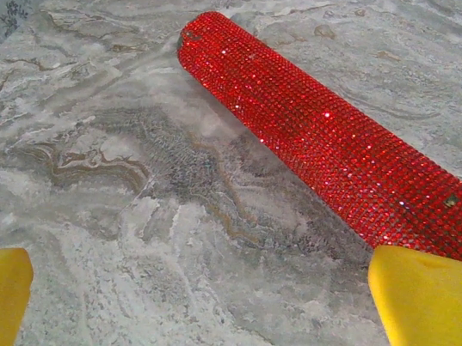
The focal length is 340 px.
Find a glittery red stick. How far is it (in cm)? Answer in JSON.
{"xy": [392, 195], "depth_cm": 11.7}
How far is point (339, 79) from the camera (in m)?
0.20
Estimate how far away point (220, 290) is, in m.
0.14
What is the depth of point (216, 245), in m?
0.15
